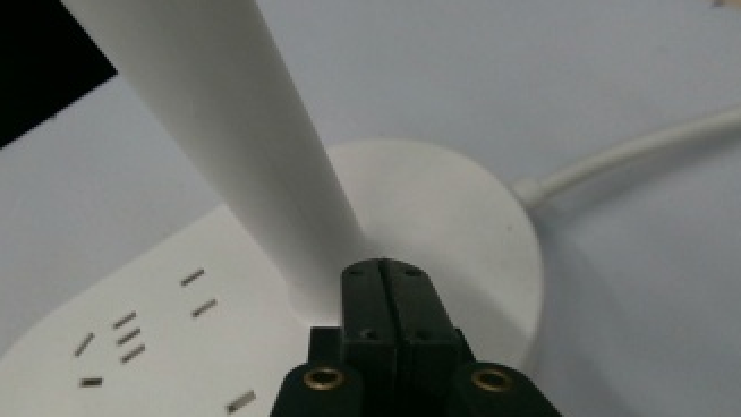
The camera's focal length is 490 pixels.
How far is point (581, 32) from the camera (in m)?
0.200
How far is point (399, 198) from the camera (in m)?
0.144
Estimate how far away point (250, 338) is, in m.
0.135
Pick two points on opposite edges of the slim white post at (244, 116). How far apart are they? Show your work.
True size ≈ 2.1 cm
Edge pixels: (190, 158), (291, 81)
Size in pixels = √((291 - 190)² + (158 - 81)²) = 127 px
